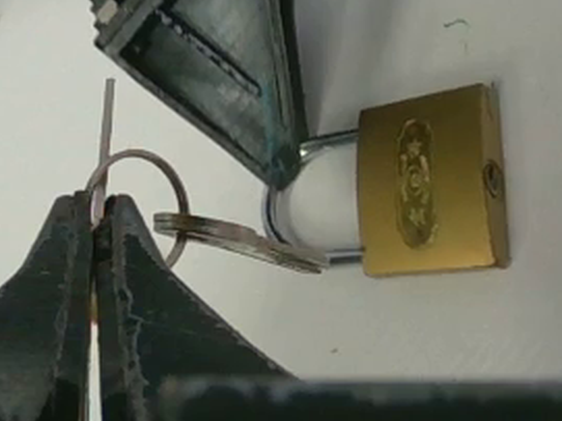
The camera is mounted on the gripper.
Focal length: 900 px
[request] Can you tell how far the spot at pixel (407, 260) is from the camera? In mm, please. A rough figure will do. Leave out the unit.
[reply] 340
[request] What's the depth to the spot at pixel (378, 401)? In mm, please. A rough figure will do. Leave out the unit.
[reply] 36
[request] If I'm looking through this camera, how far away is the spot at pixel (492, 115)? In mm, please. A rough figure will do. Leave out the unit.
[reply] 344
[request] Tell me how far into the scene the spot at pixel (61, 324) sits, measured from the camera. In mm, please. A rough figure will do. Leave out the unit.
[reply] 89
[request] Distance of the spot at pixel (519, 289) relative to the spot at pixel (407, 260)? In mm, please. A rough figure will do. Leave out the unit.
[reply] 38
